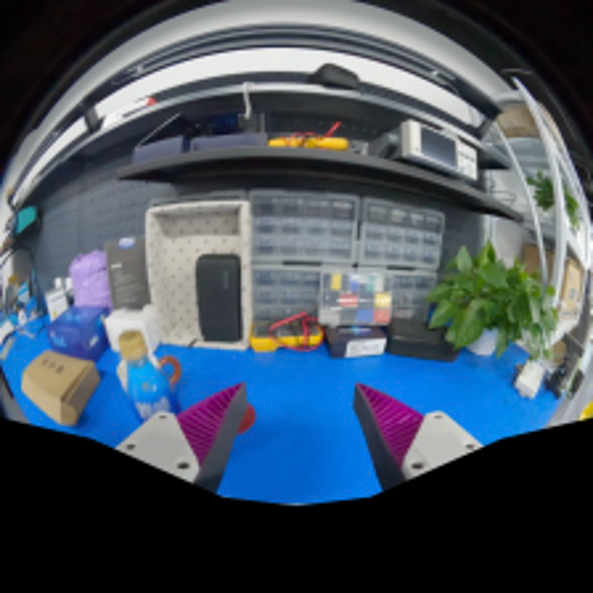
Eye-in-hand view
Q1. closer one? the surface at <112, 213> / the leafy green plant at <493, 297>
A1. The leafy green plant at <493, 297>

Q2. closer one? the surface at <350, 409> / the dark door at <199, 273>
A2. The surface at <350, 409>

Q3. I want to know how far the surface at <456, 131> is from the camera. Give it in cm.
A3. 38.2 cm

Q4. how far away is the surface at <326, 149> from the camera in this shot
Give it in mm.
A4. 375 mm

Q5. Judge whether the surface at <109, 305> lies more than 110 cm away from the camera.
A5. No

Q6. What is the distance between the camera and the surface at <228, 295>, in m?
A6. 0.509 m

